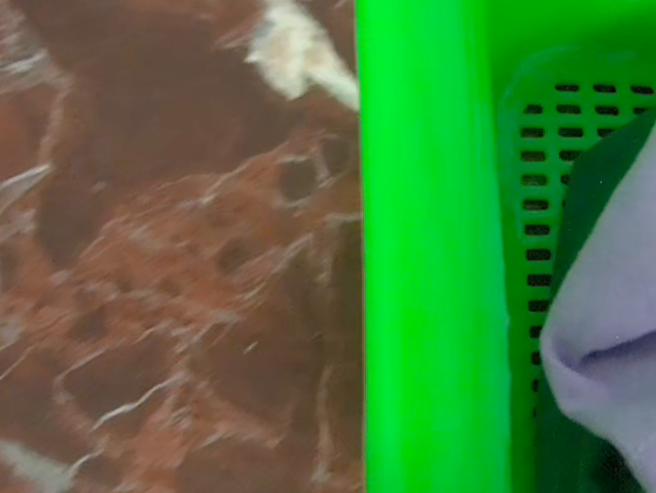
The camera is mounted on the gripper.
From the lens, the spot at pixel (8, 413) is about 16.8 cm away.
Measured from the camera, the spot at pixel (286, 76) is 18.0 cm away.
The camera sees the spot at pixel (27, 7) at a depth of 18.4 cm.
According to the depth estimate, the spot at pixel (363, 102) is 7.7 cm from the camera.
